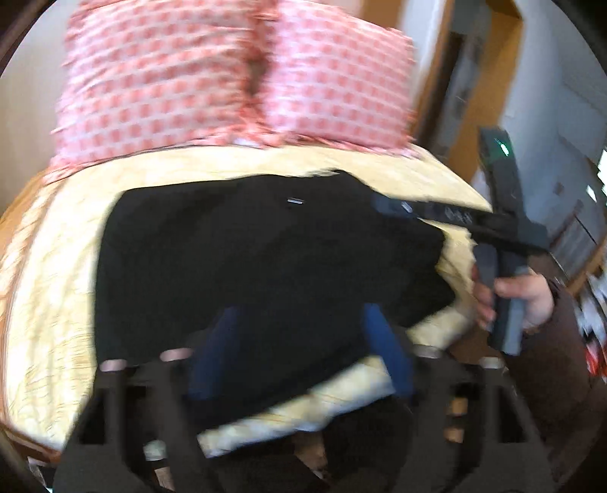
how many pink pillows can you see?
Two
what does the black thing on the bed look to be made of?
Soft fabric
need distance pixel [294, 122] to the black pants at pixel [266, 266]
It comes to 38.0 cm.
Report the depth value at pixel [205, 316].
16.2 cm from the camera.
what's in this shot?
A black garment laid out on a bed with a pale yellow cover and pink patterned pillows, with a hand holding a dark gripper-like device on the right.
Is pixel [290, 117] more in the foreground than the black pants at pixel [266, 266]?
No
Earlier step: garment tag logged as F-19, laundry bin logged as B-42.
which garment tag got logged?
F-19
